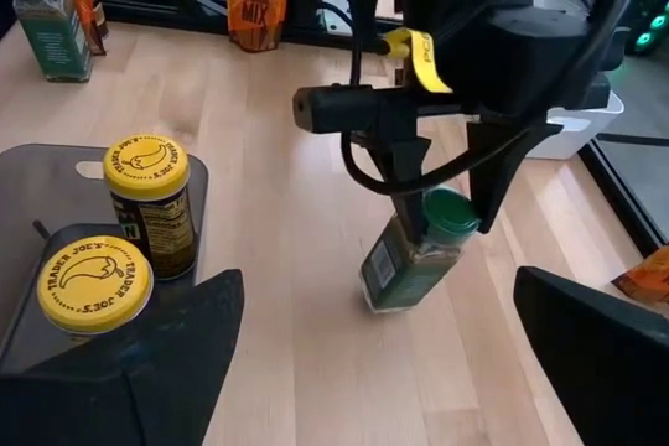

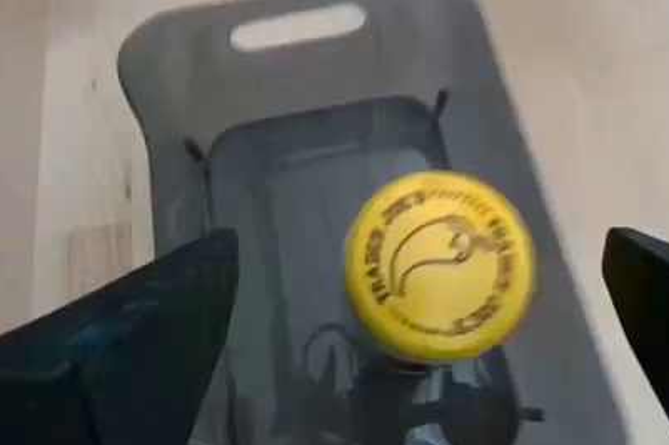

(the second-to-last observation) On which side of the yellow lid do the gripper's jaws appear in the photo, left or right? right
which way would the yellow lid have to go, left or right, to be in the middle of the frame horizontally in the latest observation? left
